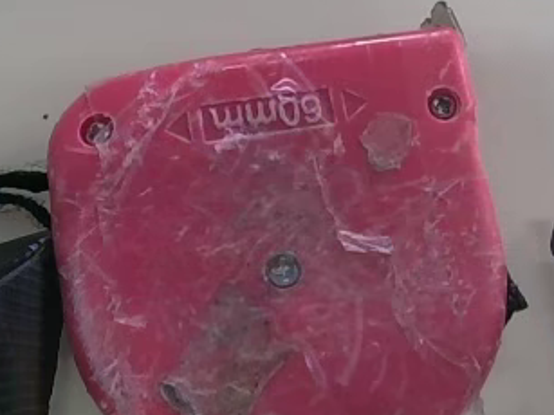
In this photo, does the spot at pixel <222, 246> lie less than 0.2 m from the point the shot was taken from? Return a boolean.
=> True
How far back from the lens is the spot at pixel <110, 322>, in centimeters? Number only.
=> 8.4
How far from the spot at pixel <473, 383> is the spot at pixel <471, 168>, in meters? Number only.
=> 0.027
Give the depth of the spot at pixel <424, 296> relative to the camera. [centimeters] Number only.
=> 8.7
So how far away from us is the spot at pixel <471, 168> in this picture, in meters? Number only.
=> 0.091
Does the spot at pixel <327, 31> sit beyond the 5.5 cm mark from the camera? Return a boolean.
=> True
